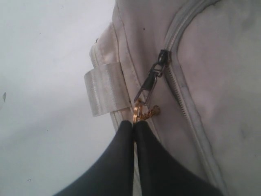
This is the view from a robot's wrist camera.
At what distance from the camera does pixel <96, 8> appear? A rough figure will do.
Approx. 330 mm.
distance from camera to pixel <85, 51>? A rough figure will do.
Approx. 325 mm.
Depth of pixel <52, 123> from the viewer? A rough figure will do.
Approx. 320 mm.
Estimate the distance from the camera to pixel <22, 93>. A rough figure will do.
Approx. 339 mm.
From the camera, how far is pixel <150, 35>? A rough figure will do.
Approx. 173 mm.
how far away is pixel <87, 120> from the camera in this shot
A rough figure will do.
Approx. 307 mm.
How much distance separates the camera from pixel <11, 113>? A rough figure will do.
Approx. 337 mm.
